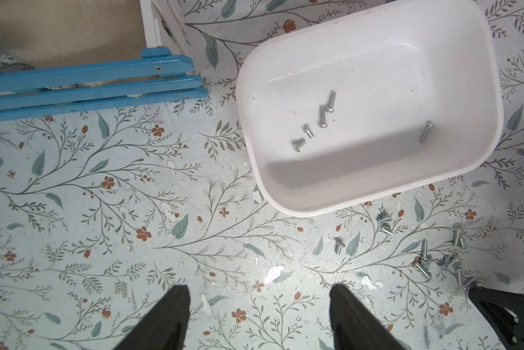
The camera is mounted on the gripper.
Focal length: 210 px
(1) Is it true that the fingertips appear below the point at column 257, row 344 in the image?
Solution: no
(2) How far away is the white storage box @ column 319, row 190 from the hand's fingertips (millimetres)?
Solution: 189 millimetres
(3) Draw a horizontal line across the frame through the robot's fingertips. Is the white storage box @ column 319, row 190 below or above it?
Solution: above
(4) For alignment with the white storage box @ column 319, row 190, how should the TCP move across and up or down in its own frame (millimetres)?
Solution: right: 69 millimetres, then down: 49 millimetres
